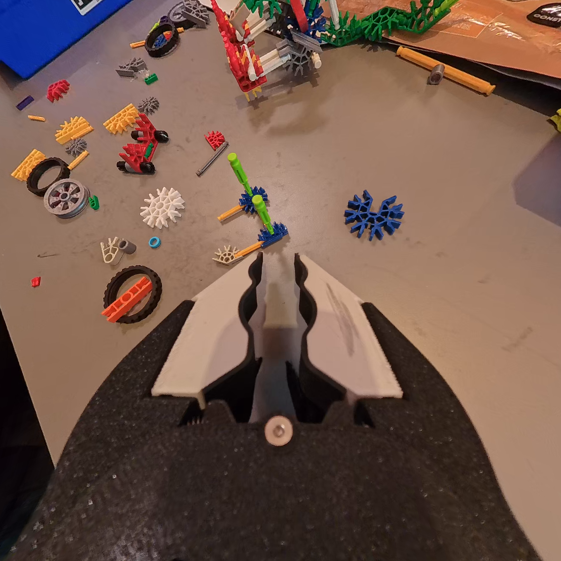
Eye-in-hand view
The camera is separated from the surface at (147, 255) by 0.193 m.
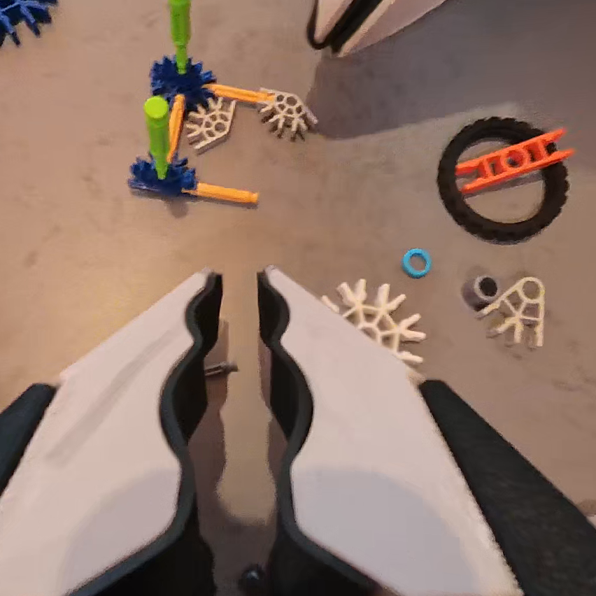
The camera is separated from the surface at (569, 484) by 0.188 m.
